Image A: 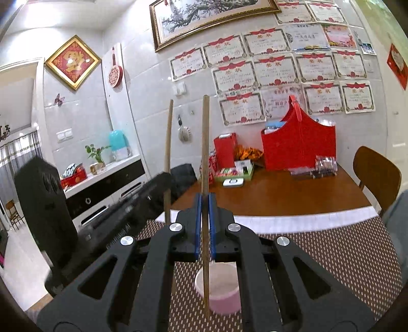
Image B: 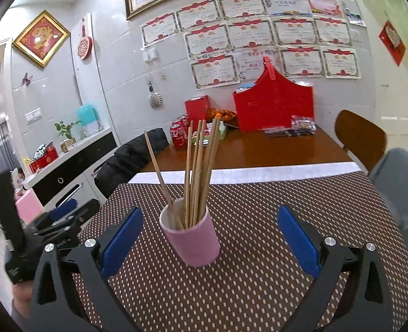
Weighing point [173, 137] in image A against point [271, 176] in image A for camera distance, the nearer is point [271, 176] in image A.
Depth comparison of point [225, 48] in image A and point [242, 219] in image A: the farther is point [225, 48] in image A.
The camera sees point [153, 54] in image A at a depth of 103.4 centimeters.
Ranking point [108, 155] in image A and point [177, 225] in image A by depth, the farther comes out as point [108, 155] in image A.
